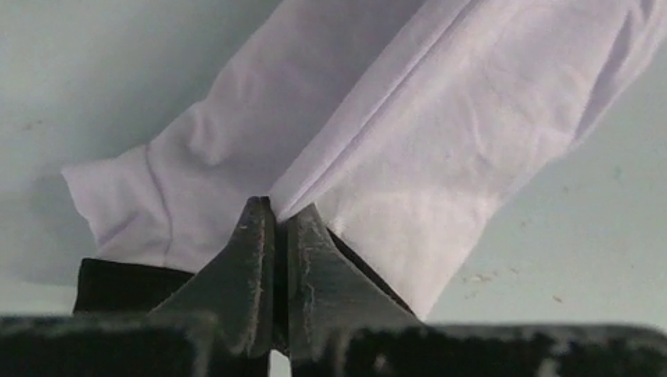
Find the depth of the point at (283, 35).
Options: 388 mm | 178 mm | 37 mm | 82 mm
178 mm
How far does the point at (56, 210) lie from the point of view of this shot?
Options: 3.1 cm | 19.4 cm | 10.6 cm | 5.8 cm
19.4 cm
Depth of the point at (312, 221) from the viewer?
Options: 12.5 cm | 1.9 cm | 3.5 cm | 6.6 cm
12.5 cm
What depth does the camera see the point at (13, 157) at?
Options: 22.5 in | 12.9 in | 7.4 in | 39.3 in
7.4 in
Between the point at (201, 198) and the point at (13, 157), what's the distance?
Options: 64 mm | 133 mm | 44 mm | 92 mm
64 mm
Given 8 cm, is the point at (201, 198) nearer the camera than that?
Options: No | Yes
No
